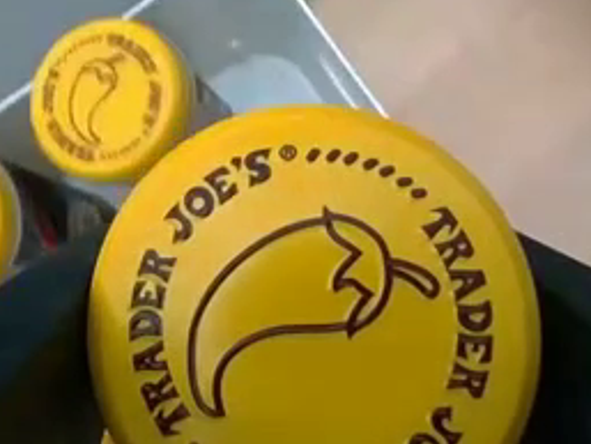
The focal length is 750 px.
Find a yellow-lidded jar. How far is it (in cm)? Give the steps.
Position in the image: (311, 320)
Endpoints: (88, 325), (539, 325)
Apparent size = 539 - 88 = 451 px
Actual size ~ 4.6 cm
Distance from the camera = focal length * actual size / apparent size = 750 * 4.6 / 451 = 7.6 cm
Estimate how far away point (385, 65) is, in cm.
31.3
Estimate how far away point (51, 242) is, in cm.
25.0
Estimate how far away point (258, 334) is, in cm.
7.5
